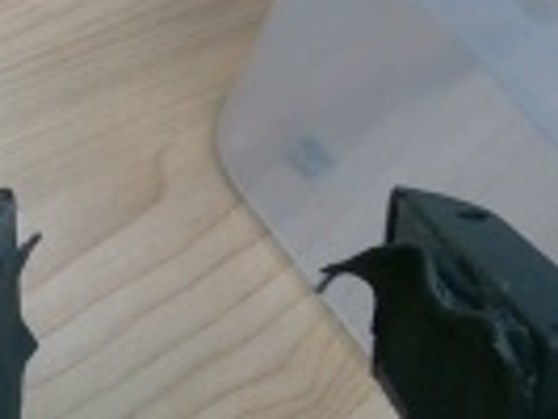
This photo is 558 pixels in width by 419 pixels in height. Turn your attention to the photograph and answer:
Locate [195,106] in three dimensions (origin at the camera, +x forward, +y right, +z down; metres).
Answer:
(0.257, -0.024, -0.029)

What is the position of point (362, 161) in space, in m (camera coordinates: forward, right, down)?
(0.210, 0.018, -0.010)

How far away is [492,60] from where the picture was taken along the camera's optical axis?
16.6 centimetres

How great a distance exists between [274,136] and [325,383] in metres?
0.063

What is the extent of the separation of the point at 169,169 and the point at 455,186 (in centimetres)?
8.1

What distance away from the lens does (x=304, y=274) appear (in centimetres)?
24.2

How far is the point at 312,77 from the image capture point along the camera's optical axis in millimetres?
211

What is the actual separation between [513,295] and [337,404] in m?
0.142

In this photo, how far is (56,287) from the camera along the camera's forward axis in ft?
0.702

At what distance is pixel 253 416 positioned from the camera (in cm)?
21.6

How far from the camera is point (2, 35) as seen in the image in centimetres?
24.5

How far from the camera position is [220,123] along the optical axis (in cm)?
24.9

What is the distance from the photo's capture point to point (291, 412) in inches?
8.68

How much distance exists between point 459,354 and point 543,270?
0.47 inches

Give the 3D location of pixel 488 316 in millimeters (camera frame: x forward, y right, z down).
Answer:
(91, 20, 10)

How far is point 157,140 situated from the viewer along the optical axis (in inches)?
9.71
